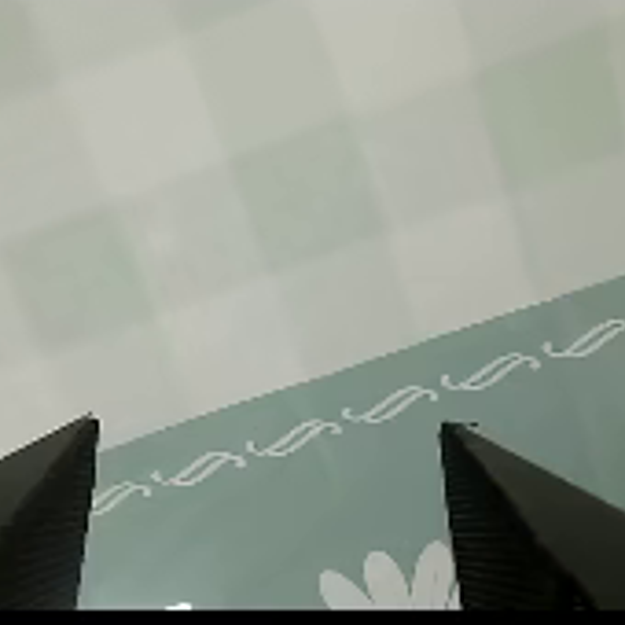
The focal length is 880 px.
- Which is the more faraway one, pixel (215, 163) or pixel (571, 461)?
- Pixel (571, 461).
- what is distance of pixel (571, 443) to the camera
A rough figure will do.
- About 12 in.
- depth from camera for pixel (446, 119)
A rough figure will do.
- About 11 in.
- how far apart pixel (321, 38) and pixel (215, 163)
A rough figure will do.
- About 2 in.
